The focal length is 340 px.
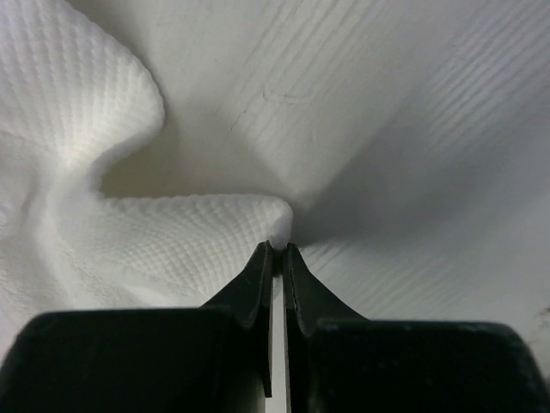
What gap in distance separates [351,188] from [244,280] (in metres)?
0.057

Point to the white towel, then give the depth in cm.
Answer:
(171, 231), 15.7 cm

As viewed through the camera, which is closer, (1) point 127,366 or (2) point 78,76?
(1) point 127,366

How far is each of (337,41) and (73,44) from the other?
0.336 feet

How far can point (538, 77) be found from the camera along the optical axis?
0.098 meters

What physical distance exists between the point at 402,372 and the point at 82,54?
15.6 centimetres

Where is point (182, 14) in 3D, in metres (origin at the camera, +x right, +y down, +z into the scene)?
(-0.035, -0.071, 0.120)

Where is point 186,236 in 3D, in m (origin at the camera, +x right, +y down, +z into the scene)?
(-0.044, 0.011, 0.156)

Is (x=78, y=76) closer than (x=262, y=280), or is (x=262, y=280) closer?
(x=262, y=280)

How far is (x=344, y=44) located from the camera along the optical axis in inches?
4.29

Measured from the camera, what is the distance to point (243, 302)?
8.3cm

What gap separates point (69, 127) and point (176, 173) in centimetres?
5.3

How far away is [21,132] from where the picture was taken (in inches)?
6.10

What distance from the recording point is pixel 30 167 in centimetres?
16.5

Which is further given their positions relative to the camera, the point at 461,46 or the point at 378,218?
the point at 378,218

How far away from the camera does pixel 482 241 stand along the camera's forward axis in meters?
0.126

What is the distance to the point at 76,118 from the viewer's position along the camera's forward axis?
14.8cm

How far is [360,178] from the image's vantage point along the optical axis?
0.129m
